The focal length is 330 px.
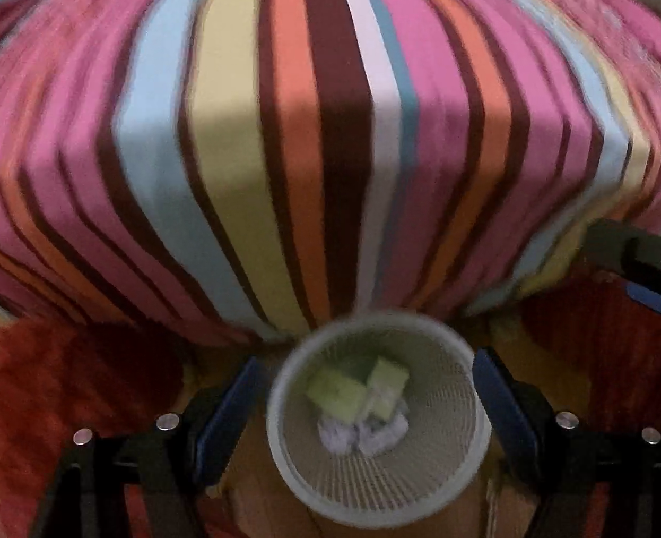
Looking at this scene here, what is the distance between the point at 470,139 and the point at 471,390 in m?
0.31

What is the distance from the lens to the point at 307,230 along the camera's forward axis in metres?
0.18

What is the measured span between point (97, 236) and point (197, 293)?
3.68 inches

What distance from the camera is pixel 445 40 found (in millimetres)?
136

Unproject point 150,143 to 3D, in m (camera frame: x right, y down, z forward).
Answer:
(-0.083, -0.056, 0.124)

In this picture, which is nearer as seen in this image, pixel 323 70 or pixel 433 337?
pixel 323 70

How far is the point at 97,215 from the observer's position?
0.469 feet

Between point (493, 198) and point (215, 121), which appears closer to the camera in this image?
point (215, 121)

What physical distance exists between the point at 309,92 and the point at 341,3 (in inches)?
2.86

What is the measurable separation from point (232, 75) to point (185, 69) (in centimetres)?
2.6

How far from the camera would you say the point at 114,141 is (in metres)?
0.12

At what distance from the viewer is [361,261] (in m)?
0.22

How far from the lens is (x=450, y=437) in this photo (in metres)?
0.37

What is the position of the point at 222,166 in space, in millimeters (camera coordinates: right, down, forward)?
(-50, -46, 138)

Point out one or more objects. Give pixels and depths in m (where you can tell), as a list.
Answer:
- mesh wastebasket (379,418)
- striped bed (314,131): 0.134 m

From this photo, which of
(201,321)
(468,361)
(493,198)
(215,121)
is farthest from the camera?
(468,361)

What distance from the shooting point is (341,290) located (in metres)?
0.26

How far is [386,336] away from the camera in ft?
1.34
